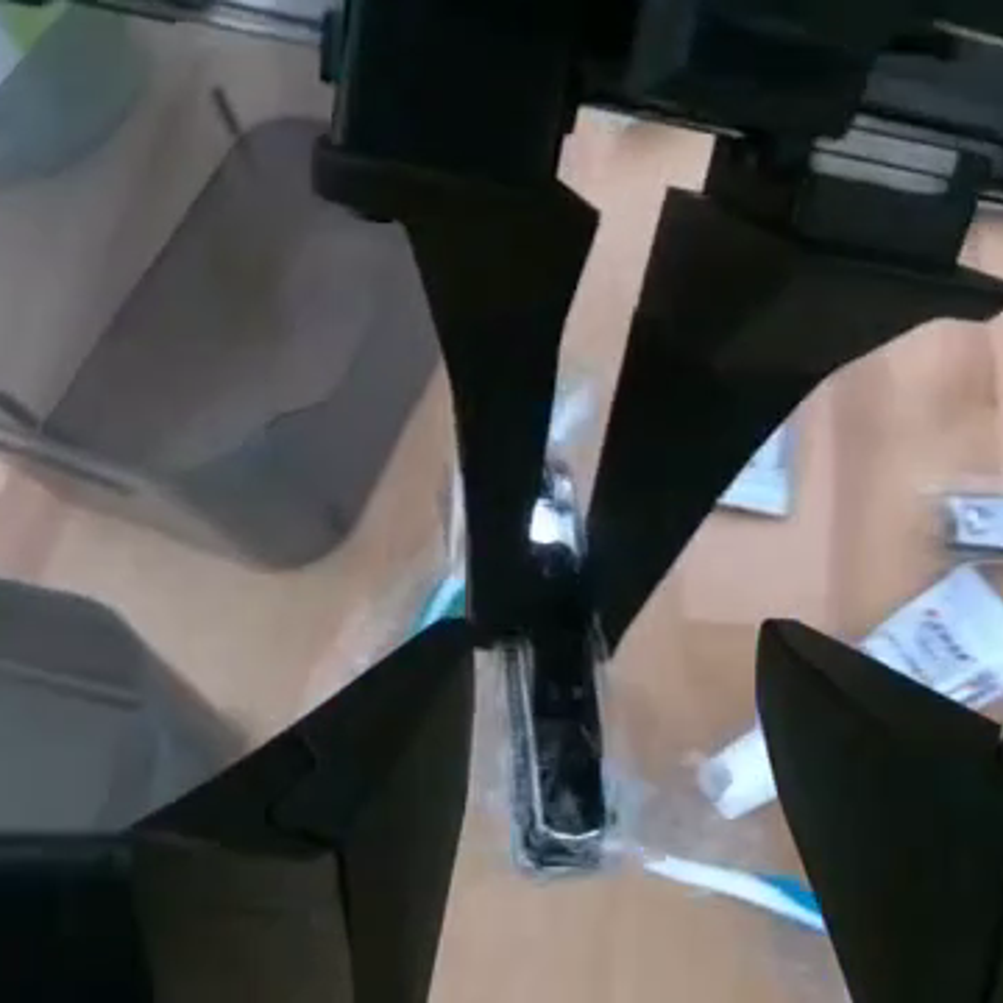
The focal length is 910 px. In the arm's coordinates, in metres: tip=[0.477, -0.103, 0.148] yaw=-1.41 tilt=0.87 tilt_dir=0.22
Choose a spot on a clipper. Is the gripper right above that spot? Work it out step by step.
Clipper: at (555, 670)
Where the gripper would land: (623, 709)
Gap right in the picture ≈ -0.009 m
Gap up in the picture ≈ 0.006 m
Picture right, in the arm's axes = (cos(yaw), sin(yaw)) = (cos(-1.41), sin(-1.41)) = (0.160, -0.987)
Picture up, in the arm's axes = (-sin(yaw), cos(yaw)) = (0.987, 0.160)
Move = gap right × picture right + gap up × picture up = -0.009 × (0.160, -0.987) + 0.006 × (0.987, 0.160) = (0.004, 0.010) m
New position = tip + move = (0.477, -0.103) + (0.004, 0.010) = (0.481, -0.093) m
Length of the move = √(0.004² + 0.010²) = 0.011 m
Lined up (within 0.02 m)? 0.011 < 0.02, so yes
